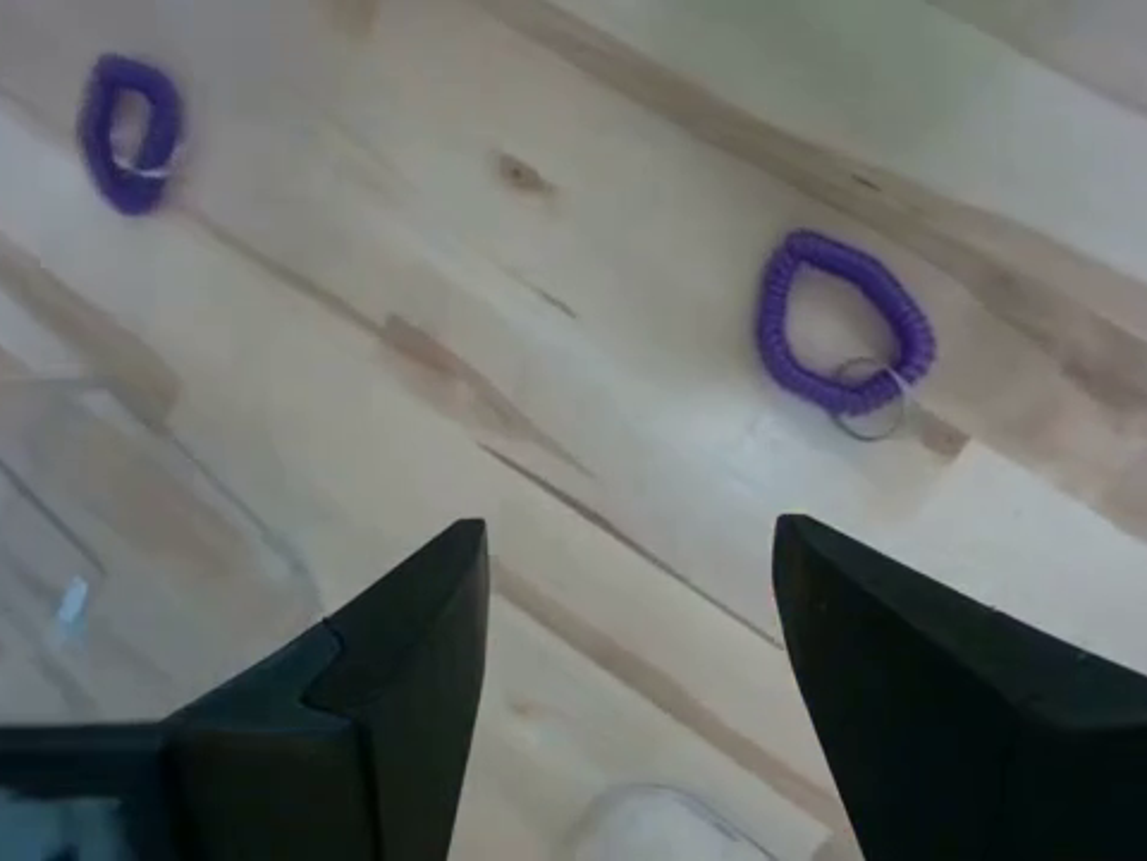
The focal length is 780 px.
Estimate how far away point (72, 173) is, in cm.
29.7
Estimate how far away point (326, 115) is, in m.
0.260
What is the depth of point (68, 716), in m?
0.361
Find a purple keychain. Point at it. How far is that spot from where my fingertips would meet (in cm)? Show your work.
Where the fingertips would meet: at (647, 560), depth ≈ 10.9 cm
Purple keychain: at (132, 180), depth ≈ 28.5 cm
Ahead = object depth − fingertip depth = 28.5 − 10.9 = 17.6 cm
Right of the fingertips ≈ -17.3 cm
Down from the fingertips ≈ -10.9 cm
Straight-line distance = √(ahead² + right² + down²) = √(17.6² + (-17.3)² + (-10.9)²) = 27.0 cm
